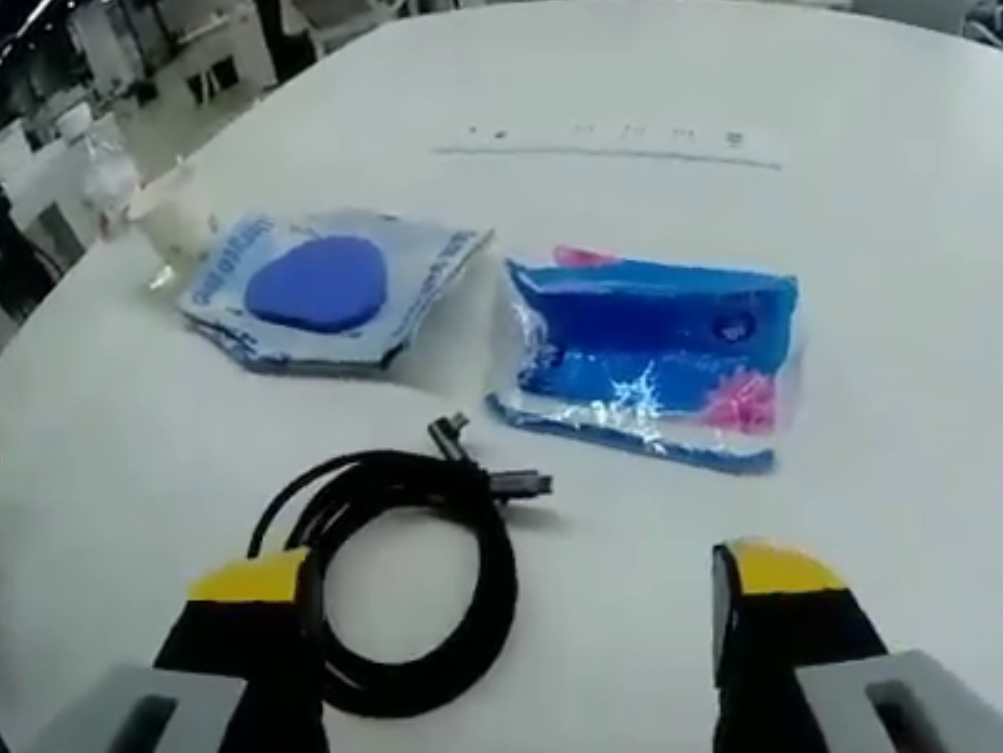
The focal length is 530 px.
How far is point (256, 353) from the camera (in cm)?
29.1
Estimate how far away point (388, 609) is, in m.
0.18
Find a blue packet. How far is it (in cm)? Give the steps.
Pixel: (656, 356)
Edges: (630, 447), (657, 262)
Size in pixels = √((657 - 630)² + (447 - 262)²) = 187 px
Physical size ≈ 8.0 cm
Distance from the camera = focal length × physical size / size in pixels = 530 × 8.0 / 187 = 22.7 cm
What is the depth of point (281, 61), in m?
3.06
